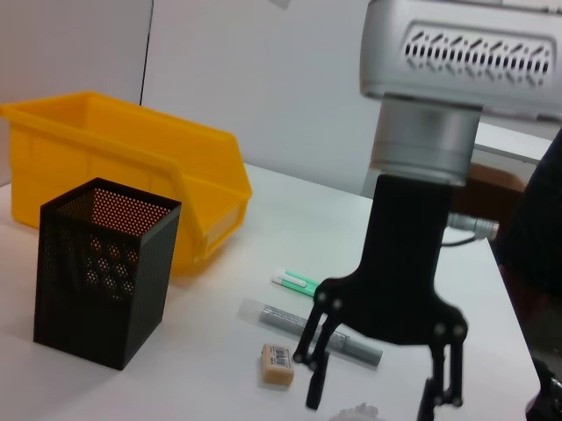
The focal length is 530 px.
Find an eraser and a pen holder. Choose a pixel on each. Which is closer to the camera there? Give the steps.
Eraser: at (277, 363), depth ≈ 40.7 cm
Pen holder: at (103, 267), depth ≈ 35.6 cm
Depths: 35.6 < 40.7
Closer: pen holder
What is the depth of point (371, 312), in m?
0.289
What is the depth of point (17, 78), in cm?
60.8
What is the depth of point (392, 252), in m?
0.278
